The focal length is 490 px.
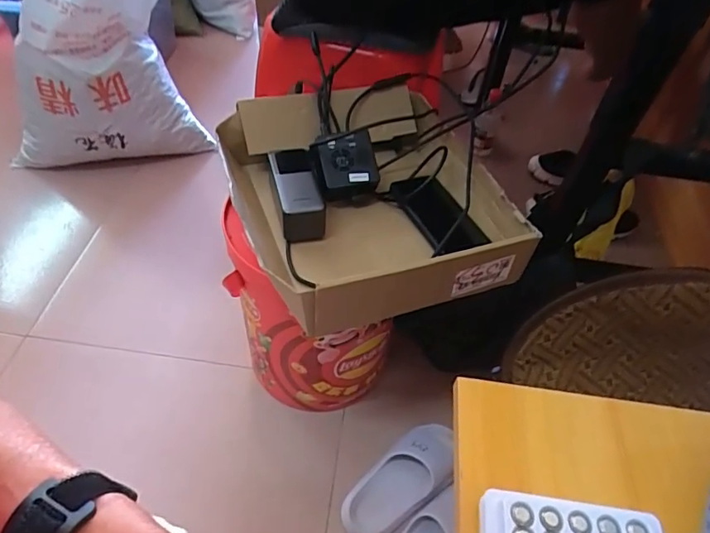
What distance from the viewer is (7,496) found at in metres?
0.24

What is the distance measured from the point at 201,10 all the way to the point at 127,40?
62.1 centimetres

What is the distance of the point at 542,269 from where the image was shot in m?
0.67

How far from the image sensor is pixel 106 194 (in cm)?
127.3

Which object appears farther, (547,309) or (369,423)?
(369,423)

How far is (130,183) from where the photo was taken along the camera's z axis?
124.8 cm

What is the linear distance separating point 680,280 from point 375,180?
411mm

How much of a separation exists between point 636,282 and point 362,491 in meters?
0.49

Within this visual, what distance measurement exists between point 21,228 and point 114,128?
0.986 ft

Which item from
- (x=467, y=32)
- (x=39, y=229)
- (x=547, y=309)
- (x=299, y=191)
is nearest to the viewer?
(x=299, y=191)

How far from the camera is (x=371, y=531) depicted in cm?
71.7

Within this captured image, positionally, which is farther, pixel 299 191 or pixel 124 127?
pixel 124 127

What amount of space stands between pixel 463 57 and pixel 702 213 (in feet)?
2.99

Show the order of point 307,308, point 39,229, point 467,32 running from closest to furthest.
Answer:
point 307,308 < point 39,229 < point 467,32

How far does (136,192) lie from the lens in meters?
1.25

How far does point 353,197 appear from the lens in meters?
0.67

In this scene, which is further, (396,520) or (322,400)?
(322,400)

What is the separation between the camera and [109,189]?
4.138ft

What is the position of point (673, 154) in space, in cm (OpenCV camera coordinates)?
(34.3, -12.1, 53.1)

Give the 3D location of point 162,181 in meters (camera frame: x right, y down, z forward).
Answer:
(-0.481, -0.212, 1.232)

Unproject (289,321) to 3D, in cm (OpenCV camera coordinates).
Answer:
(-8.6, 7.2, 64.8)

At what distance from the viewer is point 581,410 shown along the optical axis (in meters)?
0.33

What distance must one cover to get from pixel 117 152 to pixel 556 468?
3.772 ft
